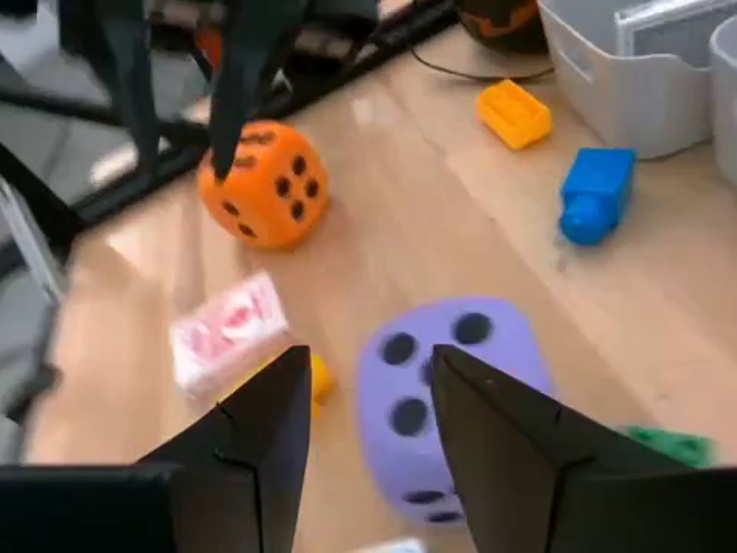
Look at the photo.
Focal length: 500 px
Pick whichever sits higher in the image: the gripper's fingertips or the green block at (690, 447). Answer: The gripper's fingertips
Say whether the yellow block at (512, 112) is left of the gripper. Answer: No
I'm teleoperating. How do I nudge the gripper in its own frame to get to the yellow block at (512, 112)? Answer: 5.4 inches right, then 1.7 inches up, then 12.1 inches forward
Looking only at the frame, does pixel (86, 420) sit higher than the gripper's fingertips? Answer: No
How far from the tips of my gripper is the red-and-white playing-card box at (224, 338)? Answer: 10.7 inches
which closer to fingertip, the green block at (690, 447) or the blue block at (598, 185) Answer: The green block
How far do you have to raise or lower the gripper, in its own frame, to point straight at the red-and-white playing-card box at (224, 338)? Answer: 4.5 inches down
